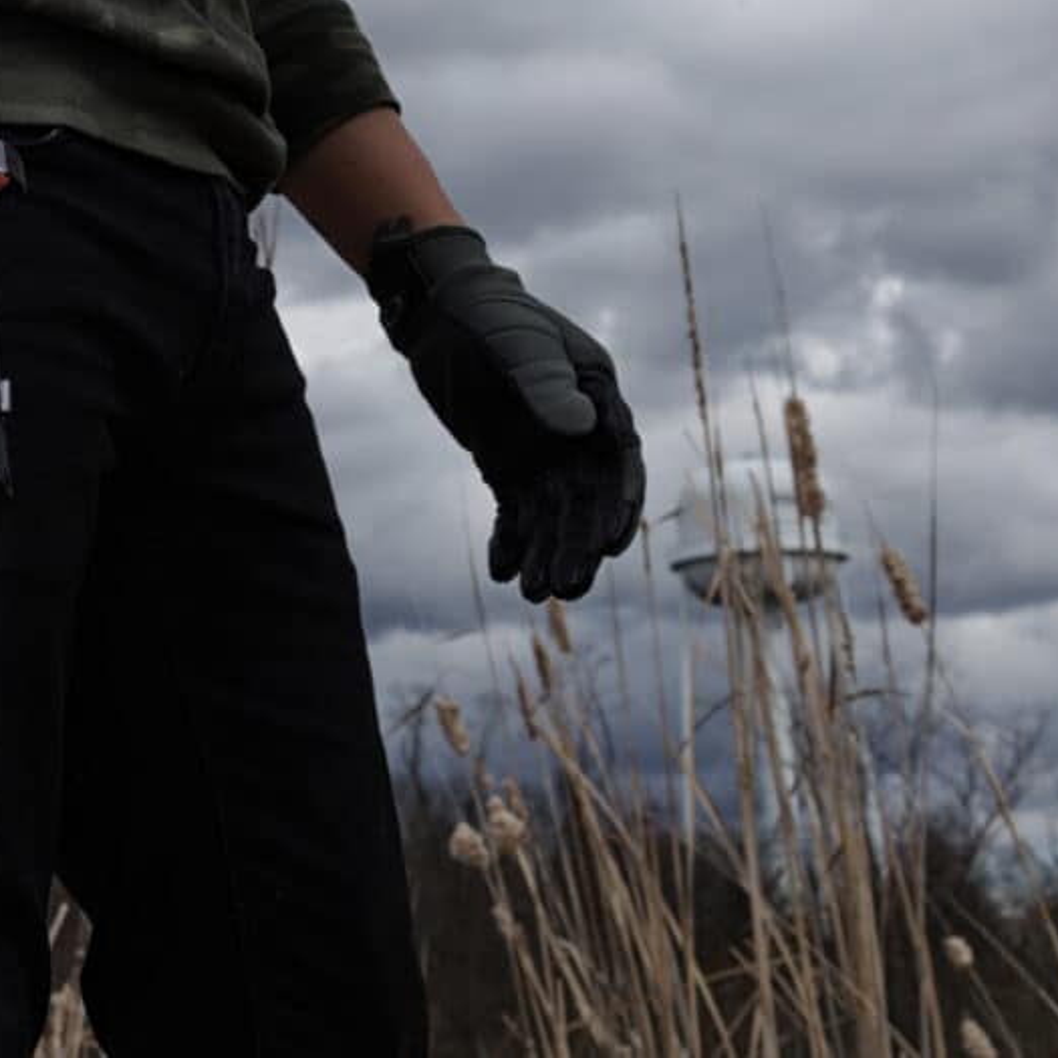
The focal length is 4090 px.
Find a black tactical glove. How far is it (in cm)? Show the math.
Pixel: (516, 404)
Endpoints: (404, 218), (601, 563)
Size in pixels = √((601 − 404)² + (563 − 218)²) = 397 px
Actual size ≈ 21.8 cm
Depth = focal length × actual size / size in pixels = 4090 × 21.8 / 397 = 224.6 cm
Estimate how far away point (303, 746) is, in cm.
200.3
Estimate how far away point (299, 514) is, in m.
2.017
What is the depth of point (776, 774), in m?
3.137
